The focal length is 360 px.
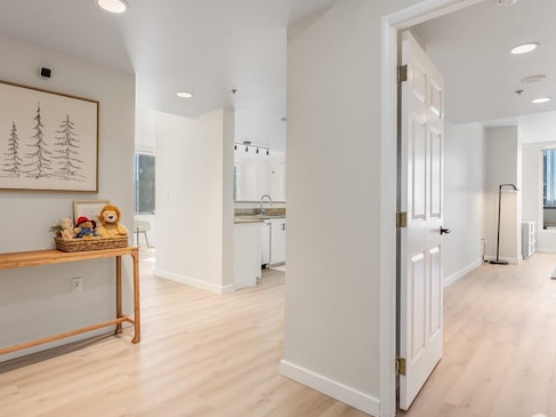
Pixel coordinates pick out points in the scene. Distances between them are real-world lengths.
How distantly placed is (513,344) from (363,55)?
257cm

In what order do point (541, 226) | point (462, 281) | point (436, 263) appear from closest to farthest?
point (436, 263) < point (462, 281) < point (541, 226)

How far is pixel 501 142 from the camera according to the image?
6.95 m

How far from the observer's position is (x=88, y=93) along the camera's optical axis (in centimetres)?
285

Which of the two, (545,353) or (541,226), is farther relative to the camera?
(541,226)

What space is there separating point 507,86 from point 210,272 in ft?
12.3

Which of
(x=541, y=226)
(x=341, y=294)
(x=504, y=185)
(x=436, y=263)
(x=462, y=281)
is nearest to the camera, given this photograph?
(x=341, y=294)

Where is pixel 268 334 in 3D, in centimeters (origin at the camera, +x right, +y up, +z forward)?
(-8, -106, 307)

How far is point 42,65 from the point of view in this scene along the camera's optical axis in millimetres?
2569

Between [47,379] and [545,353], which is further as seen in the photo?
[545,353]

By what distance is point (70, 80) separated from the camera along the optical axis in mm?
2729

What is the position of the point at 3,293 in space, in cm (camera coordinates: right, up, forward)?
(-190, -58, 246)

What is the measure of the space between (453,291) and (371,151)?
3489 mm

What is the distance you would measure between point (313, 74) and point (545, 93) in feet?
9.78

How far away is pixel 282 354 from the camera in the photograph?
2663 mm

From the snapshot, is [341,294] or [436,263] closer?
[341,294]

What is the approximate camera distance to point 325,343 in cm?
213

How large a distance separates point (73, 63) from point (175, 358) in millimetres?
2378

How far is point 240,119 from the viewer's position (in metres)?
4.99

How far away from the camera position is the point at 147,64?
288 centimetres

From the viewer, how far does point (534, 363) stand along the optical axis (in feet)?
8.53

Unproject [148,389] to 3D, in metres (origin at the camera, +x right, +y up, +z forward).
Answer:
(-0.77, -1.07, 2.15)

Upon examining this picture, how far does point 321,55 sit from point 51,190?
2174mm
